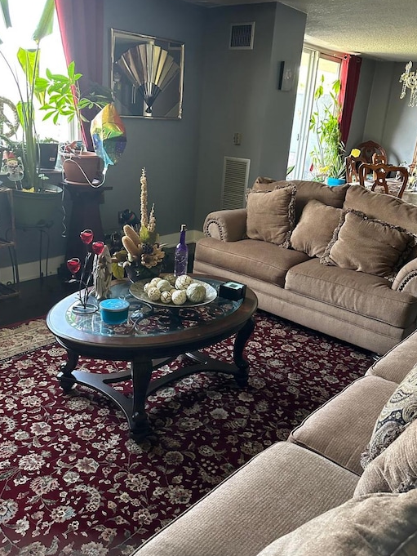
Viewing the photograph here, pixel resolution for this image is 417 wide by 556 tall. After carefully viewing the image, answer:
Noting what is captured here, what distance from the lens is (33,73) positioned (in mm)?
3485

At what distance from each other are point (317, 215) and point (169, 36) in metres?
2.42

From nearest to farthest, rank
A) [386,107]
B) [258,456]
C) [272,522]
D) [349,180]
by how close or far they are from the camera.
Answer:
1. [272,522]
2. [258,456]
3. [349,180]
4. [386,107]

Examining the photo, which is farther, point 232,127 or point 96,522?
point 232,127

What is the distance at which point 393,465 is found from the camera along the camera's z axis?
3.62ft

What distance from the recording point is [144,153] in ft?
15.5

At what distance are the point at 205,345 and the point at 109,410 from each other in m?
0.59

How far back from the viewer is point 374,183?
5.12m

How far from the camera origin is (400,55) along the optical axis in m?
7.69

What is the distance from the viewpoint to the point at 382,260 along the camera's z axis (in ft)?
10.2

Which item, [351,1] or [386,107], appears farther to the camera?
[386,107]

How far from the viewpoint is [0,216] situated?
3.77 metres

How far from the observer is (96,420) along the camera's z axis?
2247 mm

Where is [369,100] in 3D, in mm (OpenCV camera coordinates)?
(2836, -3126, 8735)

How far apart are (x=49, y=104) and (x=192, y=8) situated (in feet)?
6.59

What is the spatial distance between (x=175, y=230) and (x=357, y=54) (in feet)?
15.7

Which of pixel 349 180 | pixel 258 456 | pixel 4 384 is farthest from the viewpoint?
pixel 349 180

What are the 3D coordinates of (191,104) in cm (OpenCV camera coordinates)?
(-18, -179, 509)

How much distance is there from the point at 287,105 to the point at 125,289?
334 centimetres

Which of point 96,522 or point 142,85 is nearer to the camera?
point 96,522

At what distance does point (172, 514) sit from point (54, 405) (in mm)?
869

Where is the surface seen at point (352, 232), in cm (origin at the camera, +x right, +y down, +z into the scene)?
(96, -30, 326)

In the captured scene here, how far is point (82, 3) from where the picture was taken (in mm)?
3775
